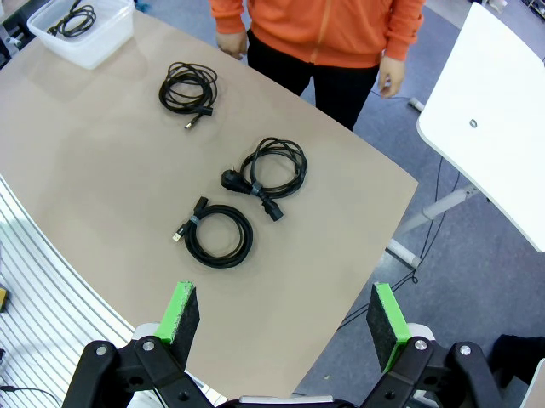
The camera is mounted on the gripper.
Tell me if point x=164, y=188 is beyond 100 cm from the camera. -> no
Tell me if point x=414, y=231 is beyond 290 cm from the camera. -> no
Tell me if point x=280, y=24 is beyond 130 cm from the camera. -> no
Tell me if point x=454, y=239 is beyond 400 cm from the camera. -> no
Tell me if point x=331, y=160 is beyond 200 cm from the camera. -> no
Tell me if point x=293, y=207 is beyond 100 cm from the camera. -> no
